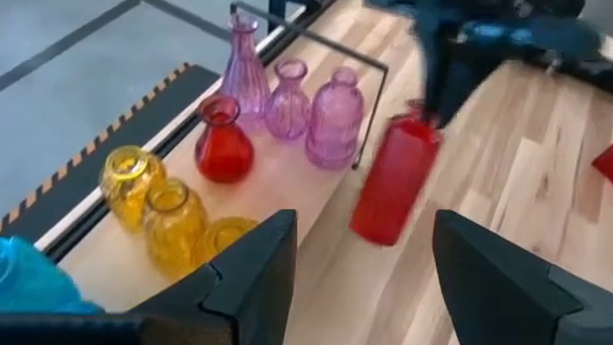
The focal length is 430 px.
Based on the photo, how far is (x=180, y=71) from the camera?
1859mm

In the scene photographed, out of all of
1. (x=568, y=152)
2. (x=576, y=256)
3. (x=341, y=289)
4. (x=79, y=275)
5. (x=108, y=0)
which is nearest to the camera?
(x=79, y=275)

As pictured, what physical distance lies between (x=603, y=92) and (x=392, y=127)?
0.599 metres

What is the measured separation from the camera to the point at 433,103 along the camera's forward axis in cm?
34.6

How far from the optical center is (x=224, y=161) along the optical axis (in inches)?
18.91

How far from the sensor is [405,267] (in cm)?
51.7

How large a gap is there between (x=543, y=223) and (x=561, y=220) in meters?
0.029

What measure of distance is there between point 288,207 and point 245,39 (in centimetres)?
19.4

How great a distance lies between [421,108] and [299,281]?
0.821 ft

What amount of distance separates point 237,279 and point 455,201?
0.550 metres

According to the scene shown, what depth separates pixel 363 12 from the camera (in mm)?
811

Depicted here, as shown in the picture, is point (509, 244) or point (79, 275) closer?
point (509, 244)

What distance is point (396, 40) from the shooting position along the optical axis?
770 mm

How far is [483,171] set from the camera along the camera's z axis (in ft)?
2.000

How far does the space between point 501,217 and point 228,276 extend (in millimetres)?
568

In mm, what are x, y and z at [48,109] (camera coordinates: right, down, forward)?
(-991, -243, 1702)

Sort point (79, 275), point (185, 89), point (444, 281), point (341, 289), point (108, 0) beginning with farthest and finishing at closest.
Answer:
point (108, 0) > point (185, 89) > point (341, 289) > point (79, 275) > point (444, 281)

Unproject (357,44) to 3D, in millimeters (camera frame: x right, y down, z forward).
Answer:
(91, -227, 752)

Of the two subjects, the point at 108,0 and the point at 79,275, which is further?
the point at 108,0

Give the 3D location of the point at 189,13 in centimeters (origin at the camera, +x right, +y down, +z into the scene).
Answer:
(-56.9, -77.8, 211.3)

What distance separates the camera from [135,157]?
16.18 inches

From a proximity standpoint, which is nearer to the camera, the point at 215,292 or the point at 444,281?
the point at 215,292

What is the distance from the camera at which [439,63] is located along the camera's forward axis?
330mm
